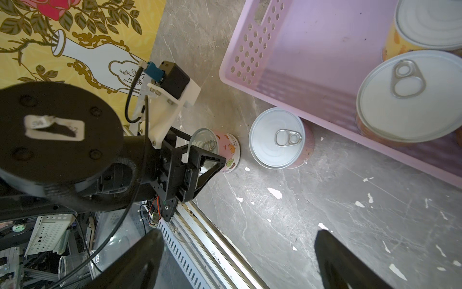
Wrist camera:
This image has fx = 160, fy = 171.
[request] If the gripper were to line up with the orange can @ (x=427, y=23), would it shift left or right?
[reply] Right
[request] What's the fingertip-to-target distance if the target is the pink can @ (x=219, y=142)?
[reply] 18.5 centimetres
[request] Quick check: fingertips to the orange can @ (x=427, y=23), along the approach axis, how far?
[reply] 11.0 centimetres
[request] To center the gripper's aim on the orange can @ (x=427, y=23), which vertical direction in the camera picture?
[reply] Up
